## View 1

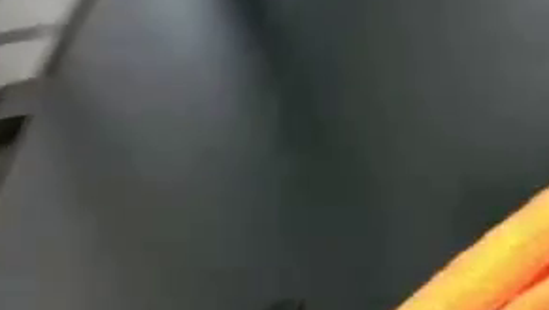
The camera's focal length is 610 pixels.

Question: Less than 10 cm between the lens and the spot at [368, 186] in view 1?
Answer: No.

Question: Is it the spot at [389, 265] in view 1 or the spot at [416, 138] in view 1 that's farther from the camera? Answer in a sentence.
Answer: Of the spot at [389, 265] in view 1 and the spot at [416, 138] in view 1, the more distant from the viewpoint is the spot at [416, 138] in view 1.

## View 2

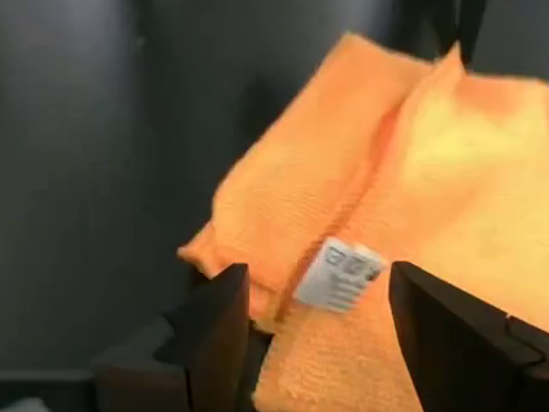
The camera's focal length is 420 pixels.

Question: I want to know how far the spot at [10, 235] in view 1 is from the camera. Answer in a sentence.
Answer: The distance from the camera to the spot at [10, 235] in view 1 is 25.7 cm.

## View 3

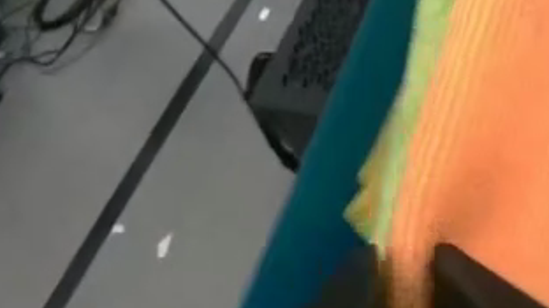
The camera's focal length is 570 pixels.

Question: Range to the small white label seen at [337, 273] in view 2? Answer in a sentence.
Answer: Looking through the camera, the small white label seen at [337, 273] in view 2 is about 12.6 cm away.

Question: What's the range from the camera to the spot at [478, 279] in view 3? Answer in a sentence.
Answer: The depth at the spot at [478, 279] in view 3 is 8.4 cm.

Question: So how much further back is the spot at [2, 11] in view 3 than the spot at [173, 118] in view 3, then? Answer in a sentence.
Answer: The spot at [2, 11] in view 3 is more remote from the camera than the spot at [173, 118] in view 3 by 83.5 cm.

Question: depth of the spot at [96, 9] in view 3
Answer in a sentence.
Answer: The spot at [96, 9] in view 3 lies at roughly 218.6 cm from the camera.

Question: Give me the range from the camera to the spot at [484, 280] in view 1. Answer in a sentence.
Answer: From the lens, the spot at [484, 280] in view 1 is about 11.3 cm away.

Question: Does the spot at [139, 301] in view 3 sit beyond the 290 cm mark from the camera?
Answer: No.

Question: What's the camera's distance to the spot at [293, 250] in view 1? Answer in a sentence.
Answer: The spot at [293, 250] in view 1 appears at a camera distance of 20.0 cm.

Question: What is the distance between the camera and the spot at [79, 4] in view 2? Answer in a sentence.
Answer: The spot at [79, 4] in view 2 is at a depth of 25.2 cm.

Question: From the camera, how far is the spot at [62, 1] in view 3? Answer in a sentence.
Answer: The depth at the spot at [62, 1] in view 3 is 232.9 cm.

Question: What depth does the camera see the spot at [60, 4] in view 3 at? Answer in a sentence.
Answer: Along the camera's viewing axis, the spot at [60, 4] in view 3 is 232.0 cm out.

